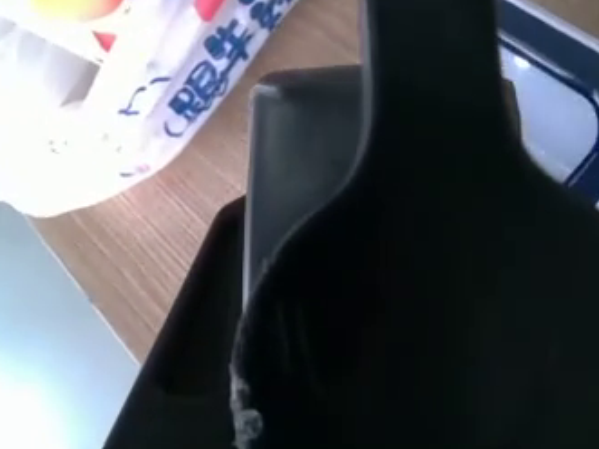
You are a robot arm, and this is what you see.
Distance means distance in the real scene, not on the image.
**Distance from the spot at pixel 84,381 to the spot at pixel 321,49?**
Somewhere around 121.9 centimeters.

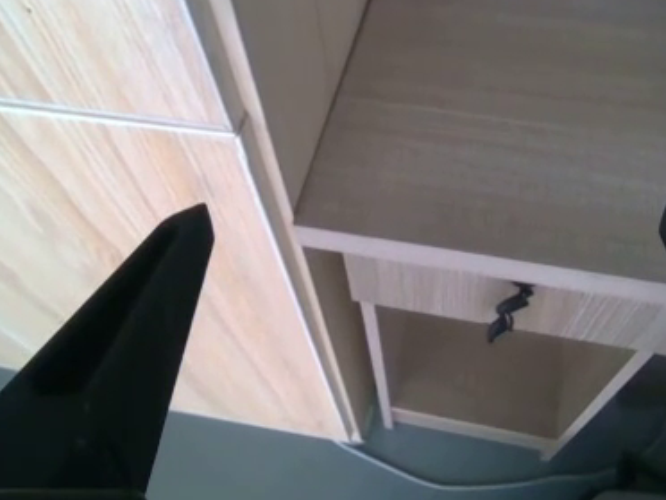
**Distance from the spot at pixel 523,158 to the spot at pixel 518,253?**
Somewhere around 8.8 centimeters.

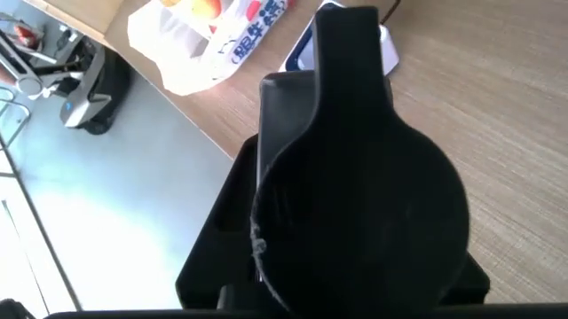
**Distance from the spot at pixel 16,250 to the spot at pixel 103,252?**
Somewhere around 84.4 centimeters.

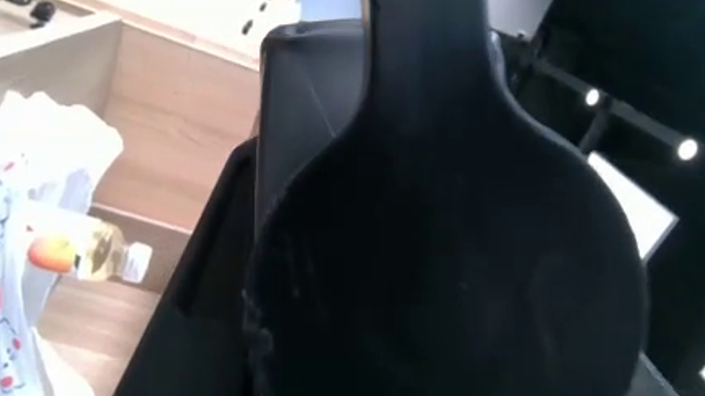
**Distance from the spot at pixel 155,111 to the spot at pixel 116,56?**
Somewhere around 10.8 centimeters.

